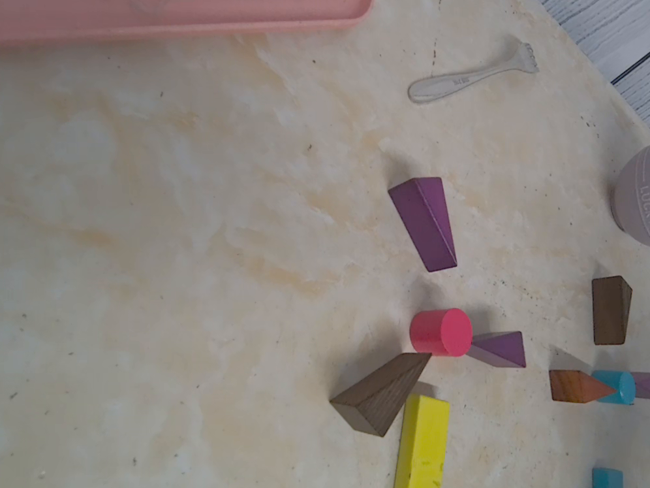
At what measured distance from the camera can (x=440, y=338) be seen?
0.275 m

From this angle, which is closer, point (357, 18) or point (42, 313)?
point (42, 313)

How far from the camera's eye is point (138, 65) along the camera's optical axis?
0.766ft

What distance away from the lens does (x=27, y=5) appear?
0.686ft

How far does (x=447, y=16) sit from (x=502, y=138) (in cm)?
11.0

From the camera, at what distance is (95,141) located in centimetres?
21.7

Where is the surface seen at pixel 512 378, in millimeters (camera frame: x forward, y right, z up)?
(347, 155, -104)

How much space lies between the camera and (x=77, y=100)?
0.216 metres

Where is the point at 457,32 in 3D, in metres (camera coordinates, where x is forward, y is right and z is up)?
(0.379, 0.116, 0.169)

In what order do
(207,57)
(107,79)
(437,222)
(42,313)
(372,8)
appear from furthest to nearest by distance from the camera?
(372,8)
(437,222)
(207,57)
(107,79)
(42,313)

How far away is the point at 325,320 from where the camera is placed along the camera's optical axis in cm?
26.5

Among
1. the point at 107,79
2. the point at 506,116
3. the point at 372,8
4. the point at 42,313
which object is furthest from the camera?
the point at 506,116

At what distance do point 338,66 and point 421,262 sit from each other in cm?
14.0

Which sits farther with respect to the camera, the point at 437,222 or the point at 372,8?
the point at 372,8

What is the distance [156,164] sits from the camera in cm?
23.0

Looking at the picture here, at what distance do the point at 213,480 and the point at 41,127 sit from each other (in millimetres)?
174

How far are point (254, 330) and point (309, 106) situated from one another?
0.136m

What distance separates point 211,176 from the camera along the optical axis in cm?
24.4

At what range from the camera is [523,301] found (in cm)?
37.0

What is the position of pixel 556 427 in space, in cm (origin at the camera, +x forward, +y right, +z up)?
(36.7, 20.4, -15.1)

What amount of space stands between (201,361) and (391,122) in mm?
202

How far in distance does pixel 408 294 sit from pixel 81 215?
0.656 feet
